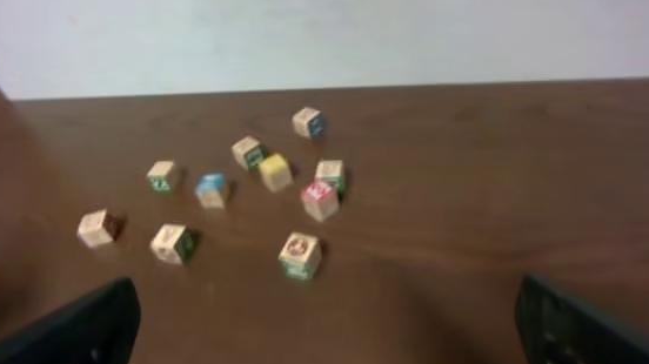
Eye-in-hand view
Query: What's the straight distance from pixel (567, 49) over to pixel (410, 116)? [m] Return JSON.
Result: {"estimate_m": 0.23}
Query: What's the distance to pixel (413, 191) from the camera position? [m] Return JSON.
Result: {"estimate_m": 0.44}
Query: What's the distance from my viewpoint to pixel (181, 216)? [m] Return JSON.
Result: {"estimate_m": 0.48}
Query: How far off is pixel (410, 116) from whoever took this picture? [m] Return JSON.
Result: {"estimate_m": 0.55}
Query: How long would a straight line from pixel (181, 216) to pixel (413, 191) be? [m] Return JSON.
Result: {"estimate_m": 0.29}
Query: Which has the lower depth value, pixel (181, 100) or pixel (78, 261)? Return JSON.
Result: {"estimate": "pixel (78, 261)"}
